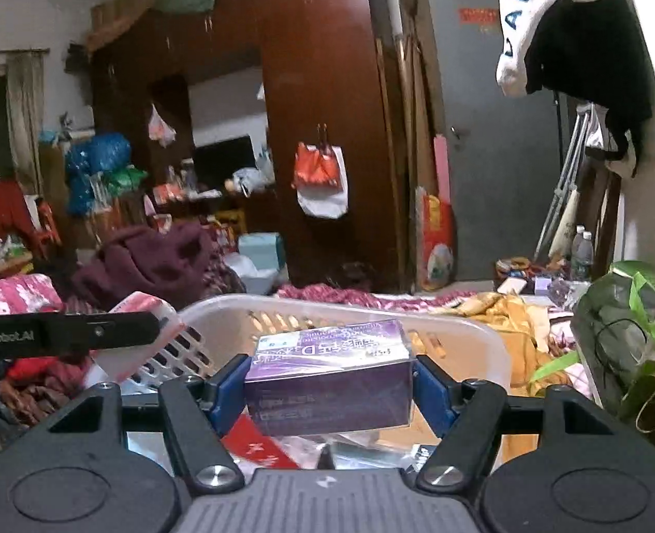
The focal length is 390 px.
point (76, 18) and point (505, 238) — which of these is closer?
point (505, 238)

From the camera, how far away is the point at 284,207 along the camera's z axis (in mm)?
2586

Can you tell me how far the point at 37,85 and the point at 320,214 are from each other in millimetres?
3207

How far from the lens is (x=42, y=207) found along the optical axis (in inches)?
112.98

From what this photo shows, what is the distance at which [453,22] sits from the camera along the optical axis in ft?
6.75

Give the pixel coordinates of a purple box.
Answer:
(330,381)

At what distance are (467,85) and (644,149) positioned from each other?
1.57 meters

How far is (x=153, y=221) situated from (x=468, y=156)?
2.40m

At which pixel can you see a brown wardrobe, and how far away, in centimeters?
(327, 106), 225.9 centimeters

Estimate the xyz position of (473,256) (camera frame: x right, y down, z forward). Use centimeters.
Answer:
(99.5, -6.7, 250.9)

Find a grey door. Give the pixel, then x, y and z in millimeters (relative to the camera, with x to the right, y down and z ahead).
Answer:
[493, 132], at (1069, -870, 2235)

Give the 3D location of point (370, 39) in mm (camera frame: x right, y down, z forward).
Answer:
(255, -1355, 2018)

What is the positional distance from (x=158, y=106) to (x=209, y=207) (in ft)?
3.52

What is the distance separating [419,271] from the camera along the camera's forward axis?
2.52m

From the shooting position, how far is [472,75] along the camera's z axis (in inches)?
84.55

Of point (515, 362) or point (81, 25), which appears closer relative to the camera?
point (515, 362)

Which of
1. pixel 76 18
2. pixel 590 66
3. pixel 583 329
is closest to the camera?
pixel 583 329

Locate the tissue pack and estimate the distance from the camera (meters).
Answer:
(146,306), 0.207 meters

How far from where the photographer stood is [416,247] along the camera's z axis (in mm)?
2486

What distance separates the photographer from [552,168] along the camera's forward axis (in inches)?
85.61

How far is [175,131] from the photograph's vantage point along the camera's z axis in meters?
3.11

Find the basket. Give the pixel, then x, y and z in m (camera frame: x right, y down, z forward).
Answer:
(482, 339), at (0.116, 0.054, 0.268)
